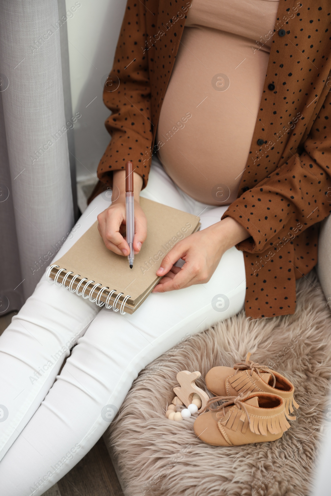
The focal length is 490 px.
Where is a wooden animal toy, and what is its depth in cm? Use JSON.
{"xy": [190, 390], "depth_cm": 64.7}
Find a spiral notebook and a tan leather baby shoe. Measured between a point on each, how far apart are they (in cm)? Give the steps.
Spiral notebook: pixel (114, 267), depth ≈ 67.0 cm
Tan leather baby shoe: pixel (242, 419), depth ≈ 57.9 cm
Offset across the image ≈ 23.7 cm
Depth offset = 67.0 - 57.9 = 9.1 cm
Straight-line distance = √(offset across the image² + depth offset²) = √(23.7² + 9.1²) = 25.4 cm
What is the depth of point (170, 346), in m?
0.698
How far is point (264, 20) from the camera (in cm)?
66.3
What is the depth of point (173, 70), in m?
0.762
